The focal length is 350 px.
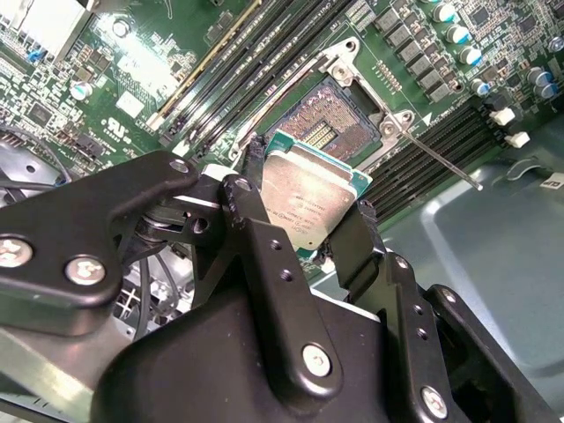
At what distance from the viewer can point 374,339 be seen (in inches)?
3.37

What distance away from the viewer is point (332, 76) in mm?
194

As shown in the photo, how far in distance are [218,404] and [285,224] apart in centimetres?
10.1

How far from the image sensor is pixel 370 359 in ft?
0.260

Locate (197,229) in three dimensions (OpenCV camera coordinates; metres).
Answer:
(-0.027, 0.006, 0.112)

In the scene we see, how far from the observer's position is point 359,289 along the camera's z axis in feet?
0.404

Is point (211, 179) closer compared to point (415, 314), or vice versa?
point (415, 314)

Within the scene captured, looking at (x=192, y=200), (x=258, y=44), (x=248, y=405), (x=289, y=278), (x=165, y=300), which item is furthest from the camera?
(x=165, y=300)

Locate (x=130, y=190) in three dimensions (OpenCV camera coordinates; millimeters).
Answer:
(-37, -5, 87)

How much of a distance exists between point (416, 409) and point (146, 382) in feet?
0.162

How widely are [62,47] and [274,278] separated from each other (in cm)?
18.7

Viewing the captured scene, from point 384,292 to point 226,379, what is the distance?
6.3 centimetres

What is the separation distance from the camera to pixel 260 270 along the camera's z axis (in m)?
0.078

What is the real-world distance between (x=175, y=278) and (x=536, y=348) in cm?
26.3

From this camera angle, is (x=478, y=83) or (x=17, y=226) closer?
(x=17, y=226)

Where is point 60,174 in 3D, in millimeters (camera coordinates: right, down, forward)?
(-143, -23, 224)

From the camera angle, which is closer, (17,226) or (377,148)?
(17,226)

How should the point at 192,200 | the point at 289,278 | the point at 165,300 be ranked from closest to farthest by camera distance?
the point at 289,278 < the point at 192,200 < the point at 165,300

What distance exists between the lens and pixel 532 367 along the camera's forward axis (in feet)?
0.476

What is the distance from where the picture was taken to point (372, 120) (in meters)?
0.212

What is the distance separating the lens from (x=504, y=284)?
17.6cm

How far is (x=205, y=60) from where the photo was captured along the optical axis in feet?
0.635

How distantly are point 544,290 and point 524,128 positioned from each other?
4.34 inches
